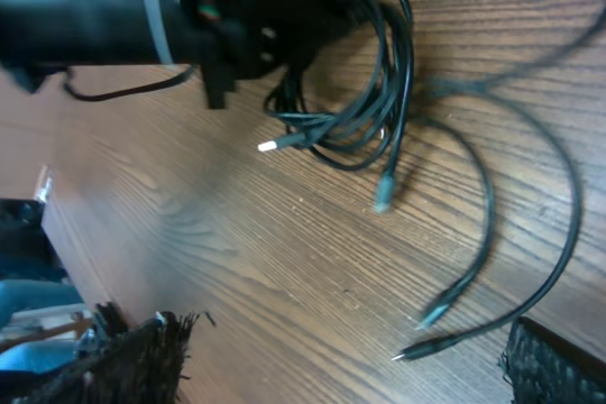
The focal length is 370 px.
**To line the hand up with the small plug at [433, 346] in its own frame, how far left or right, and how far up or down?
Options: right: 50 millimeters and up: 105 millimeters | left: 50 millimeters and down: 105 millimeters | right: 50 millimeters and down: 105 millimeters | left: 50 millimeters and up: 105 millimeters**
right: 50 millimeters and down: 105 millimeters

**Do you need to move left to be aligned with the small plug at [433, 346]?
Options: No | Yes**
No

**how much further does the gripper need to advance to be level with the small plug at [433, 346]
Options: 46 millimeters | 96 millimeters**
96 millimeters

